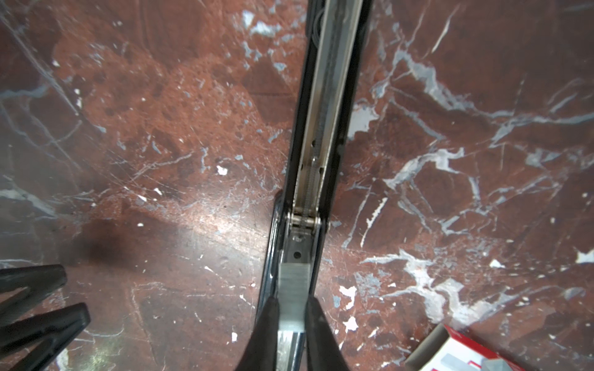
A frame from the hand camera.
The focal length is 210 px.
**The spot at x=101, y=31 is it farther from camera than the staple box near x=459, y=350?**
no

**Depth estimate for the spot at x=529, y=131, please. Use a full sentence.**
The depth of the spot at x=529, y=131 is 4.2 inches.

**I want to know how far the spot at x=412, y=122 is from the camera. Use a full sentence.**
The spot at x=412, y=122 appears at a camera distance of 4.3 inches.

